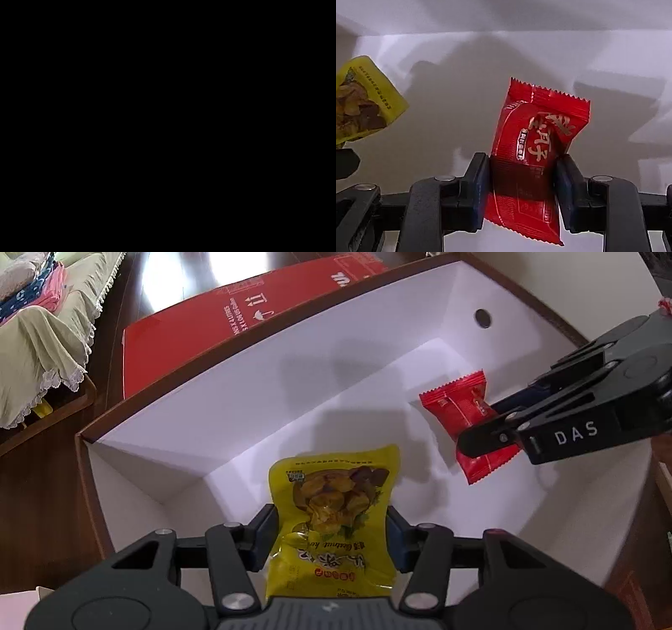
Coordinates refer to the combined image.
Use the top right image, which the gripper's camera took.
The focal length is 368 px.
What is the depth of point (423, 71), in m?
0.260
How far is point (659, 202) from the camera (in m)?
0.083
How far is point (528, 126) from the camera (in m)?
0.126
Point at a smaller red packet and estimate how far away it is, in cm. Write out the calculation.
Pixel: (536, 143)
Opposite edges: (517, 233), (550, 90)
Apparent size = √((550 − 517)² + (233 − 90)²) = 147 px
Actual size ≈ 5.4 cm
Depth = focal length × actual size ÷ apparent size = 368 × 5.4 ÷ 147 = 13.5 cm
